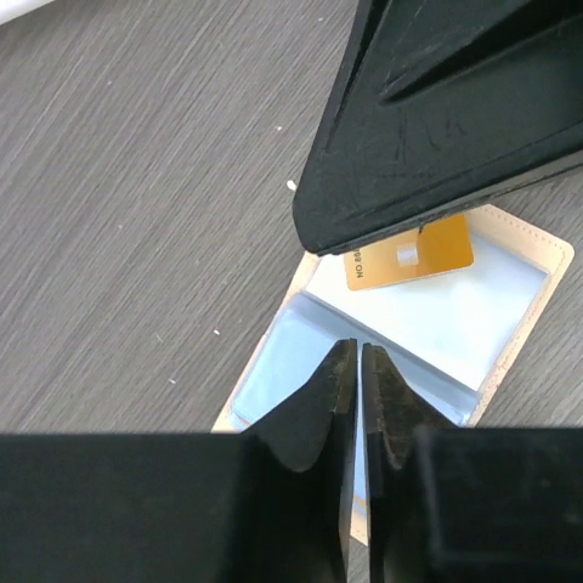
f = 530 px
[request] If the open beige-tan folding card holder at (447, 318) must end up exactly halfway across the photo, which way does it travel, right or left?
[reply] left
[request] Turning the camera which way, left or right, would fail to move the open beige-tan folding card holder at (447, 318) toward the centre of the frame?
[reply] left
